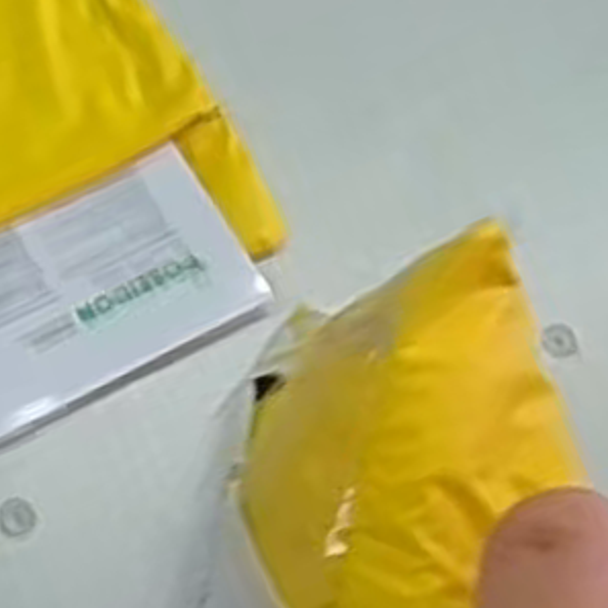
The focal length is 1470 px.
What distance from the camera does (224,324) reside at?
0.62 metres

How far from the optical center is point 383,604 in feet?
0.85

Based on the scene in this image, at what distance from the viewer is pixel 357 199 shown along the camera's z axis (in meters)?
0.65

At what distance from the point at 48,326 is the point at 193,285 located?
6.3cm

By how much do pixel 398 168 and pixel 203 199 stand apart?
87 millimetres

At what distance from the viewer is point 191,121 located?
25.79 inches

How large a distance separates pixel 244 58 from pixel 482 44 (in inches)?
4.30

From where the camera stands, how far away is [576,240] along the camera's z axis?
0.65m

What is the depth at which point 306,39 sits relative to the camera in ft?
2.26

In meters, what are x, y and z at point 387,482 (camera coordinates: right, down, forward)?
(0.014, 0.031, 0.262)

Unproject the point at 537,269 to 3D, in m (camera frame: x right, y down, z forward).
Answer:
(0.099, -0.015, 0.650)

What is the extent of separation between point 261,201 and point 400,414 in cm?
38.4

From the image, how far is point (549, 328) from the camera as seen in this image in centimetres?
64.8

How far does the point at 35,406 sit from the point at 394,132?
0.20m

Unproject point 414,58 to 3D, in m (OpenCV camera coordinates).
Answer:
(0.051, -0.114, 0.686)

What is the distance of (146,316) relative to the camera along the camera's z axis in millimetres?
614

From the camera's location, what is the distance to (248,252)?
629 millimetres
